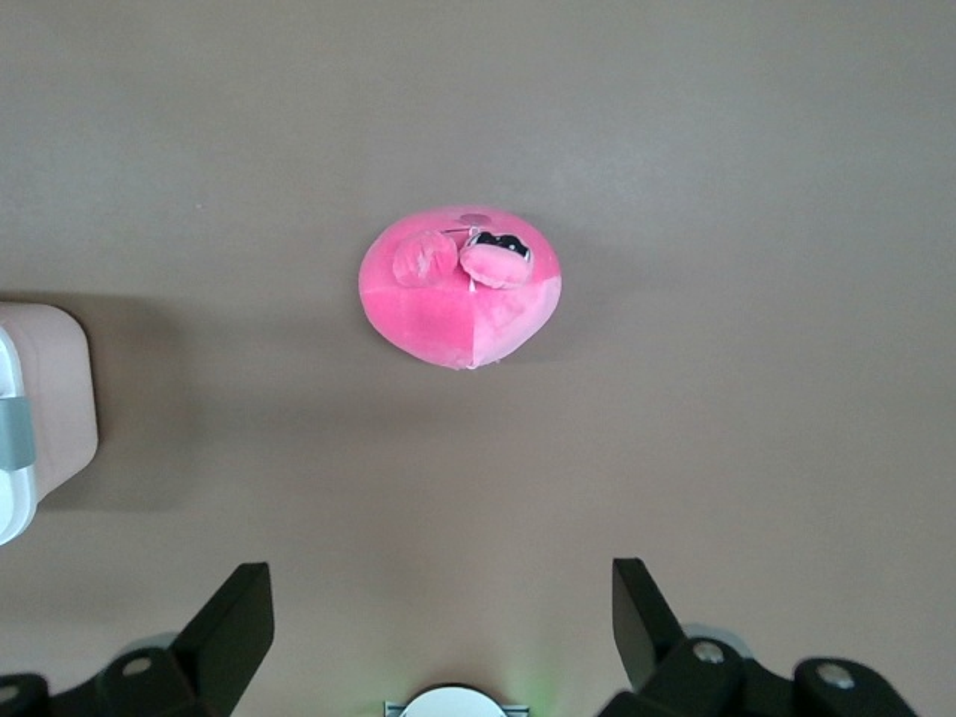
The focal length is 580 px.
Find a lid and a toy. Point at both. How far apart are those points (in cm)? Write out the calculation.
Lid: pixel (18, 451), depth ≈ 50.3 cm
Toy: pixel (459, 283), depth ≈ 45.8 cm
Offset in the image plane ≈ 41.4 cm
Depth offset = 50.3 - 45.8 = 4.5 cm
Total distance = √(offset in the image plane² + depth offset²) = √(41.4² + 4.5²) = 41.6 cm
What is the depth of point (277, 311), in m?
0.63
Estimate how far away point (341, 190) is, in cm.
60.0
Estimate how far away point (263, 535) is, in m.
0.69
